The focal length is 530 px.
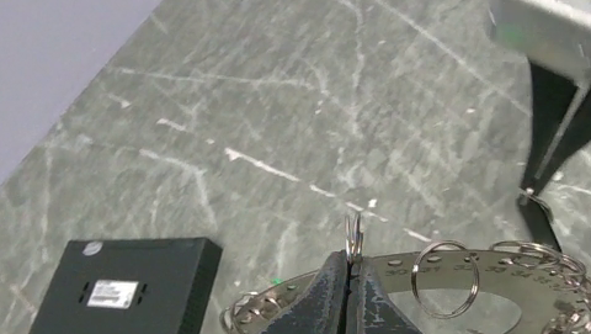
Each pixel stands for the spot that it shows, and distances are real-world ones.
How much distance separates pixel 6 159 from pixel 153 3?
26.5 cm

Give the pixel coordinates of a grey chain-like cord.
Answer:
(544, 292)

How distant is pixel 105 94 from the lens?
68.2 cm

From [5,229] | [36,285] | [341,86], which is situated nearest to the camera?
[341,86]

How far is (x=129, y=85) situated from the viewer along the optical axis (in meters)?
0.67

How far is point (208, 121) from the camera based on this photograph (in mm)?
570

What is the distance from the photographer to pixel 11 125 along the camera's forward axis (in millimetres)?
674

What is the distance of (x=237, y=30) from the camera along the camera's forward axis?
2.081 ft

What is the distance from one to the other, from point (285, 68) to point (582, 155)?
0.31 m

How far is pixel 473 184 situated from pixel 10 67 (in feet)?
1.76

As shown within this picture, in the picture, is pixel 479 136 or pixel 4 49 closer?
pixel 479 136

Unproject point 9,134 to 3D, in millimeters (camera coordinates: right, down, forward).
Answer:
(-329, -36, 676)

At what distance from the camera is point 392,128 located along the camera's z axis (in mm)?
454

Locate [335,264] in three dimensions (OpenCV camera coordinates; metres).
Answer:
(0.010, 0.024, 0.129)

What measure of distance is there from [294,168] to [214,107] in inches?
5.57

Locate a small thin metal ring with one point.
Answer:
(353, 234)

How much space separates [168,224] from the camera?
51.5 cm

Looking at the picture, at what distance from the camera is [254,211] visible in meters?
0.47

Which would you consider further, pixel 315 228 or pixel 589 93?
pixel 315 228

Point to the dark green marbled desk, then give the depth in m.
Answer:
(347, 65), 0.520 m
